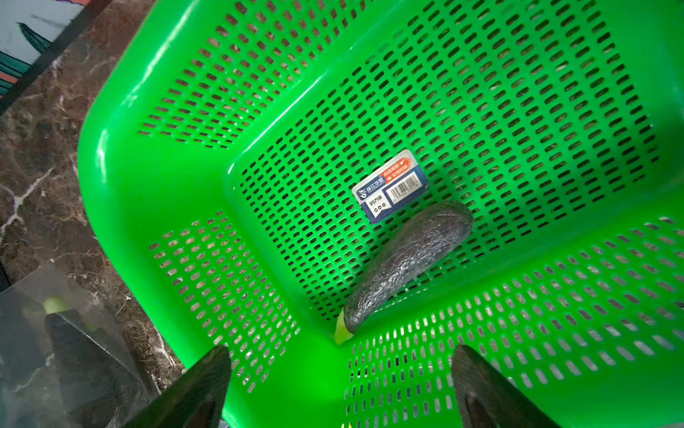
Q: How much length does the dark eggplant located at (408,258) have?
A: 125mm
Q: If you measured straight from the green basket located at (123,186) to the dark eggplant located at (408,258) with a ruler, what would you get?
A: 201mm
